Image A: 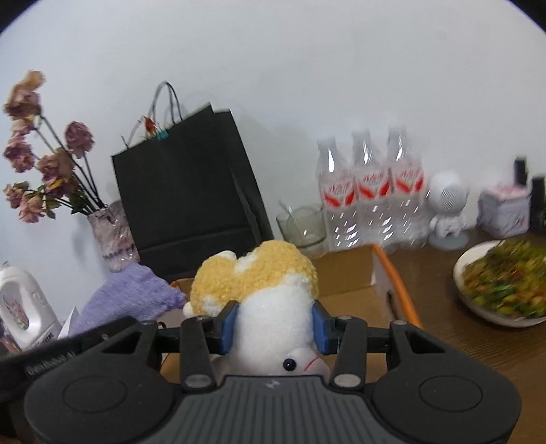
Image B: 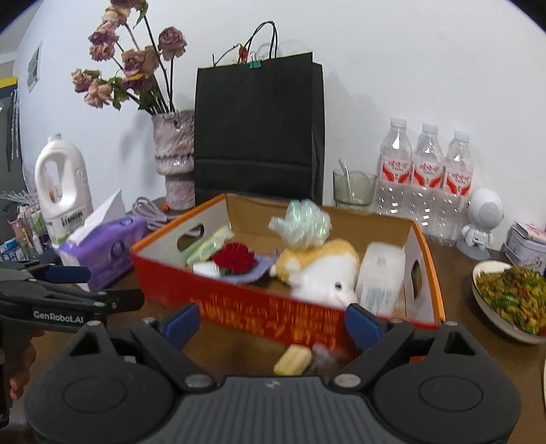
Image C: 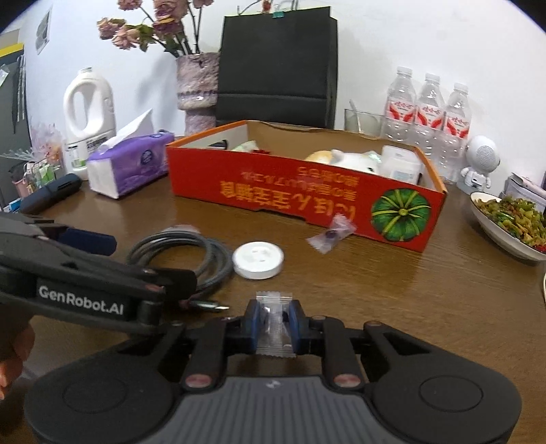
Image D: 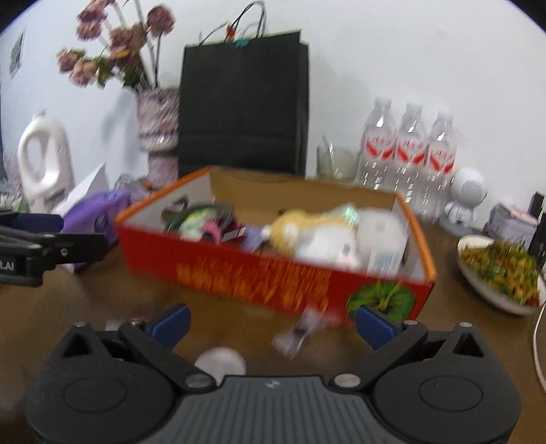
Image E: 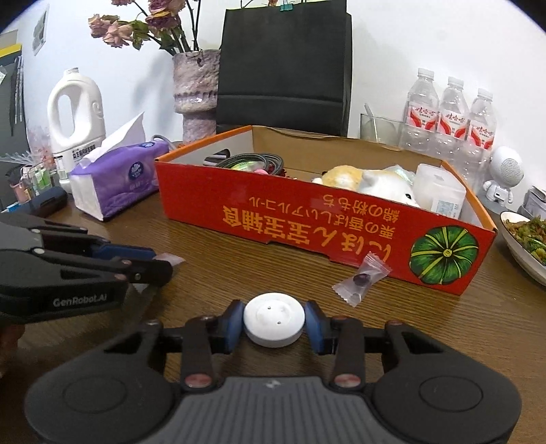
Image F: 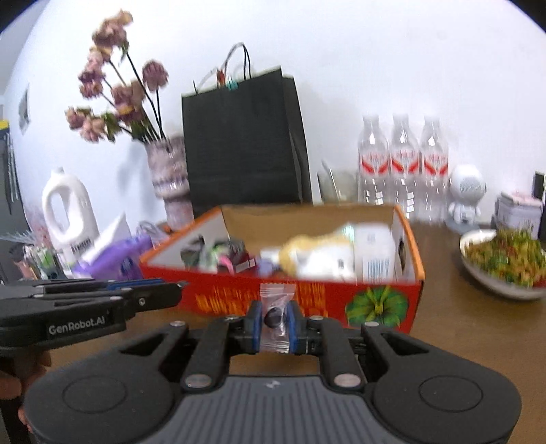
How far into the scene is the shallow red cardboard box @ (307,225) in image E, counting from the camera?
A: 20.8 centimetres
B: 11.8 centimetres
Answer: A
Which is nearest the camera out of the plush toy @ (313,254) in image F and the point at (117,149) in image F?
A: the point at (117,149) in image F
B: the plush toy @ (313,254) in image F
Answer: B
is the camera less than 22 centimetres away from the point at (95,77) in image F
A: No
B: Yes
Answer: A
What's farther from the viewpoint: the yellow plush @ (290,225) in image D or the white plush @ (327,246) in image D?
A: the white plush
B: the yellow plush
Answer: B
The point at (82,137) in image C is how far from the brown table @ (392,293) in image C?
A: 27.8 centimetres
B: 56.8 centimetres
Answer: B
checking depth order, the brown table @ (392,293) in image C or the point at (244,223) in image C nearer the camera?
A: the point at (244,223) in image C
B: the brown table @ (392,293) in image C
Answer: B
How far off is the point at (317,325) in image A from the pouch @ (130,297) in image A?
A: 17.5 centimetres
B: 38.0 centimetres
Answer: A
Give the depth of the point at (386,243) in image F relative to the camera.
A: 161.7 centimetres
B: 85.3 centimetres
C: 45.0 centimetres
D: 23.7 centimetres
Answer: D
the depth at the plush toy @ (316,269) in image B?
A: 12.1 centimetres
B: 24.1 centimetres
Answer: B
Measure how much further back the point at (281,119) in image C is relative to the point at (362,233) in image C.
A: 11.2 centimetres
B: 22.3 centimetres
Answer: B
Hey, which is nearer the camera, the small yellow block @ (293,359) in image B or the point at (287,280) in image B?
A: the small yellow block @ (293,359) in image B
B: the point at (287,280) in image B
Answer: A
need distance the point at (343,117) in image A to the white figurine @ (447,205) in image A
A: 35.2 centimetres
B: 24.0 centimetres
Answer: B
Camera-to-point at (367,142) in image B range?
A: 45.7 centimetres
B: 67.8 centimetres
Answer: A
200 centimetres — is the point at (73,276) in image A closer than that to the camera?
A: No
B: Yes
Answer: B
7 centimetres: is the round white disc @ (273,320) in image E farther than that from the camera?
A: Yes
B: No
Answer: A
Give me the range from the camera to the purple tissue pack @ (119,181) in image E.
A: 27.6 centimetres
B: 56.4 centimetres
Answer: A
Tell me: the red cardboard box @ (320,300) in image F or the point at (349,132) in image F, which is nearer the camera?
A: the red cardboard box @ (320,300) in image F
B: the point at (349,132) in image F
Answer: A
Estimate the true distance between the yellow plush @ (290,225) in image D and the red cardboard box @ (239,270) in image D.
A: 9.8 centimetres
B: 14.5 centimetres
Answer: A
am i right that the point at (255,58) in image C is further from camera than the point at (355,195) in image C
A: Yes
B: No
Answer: A
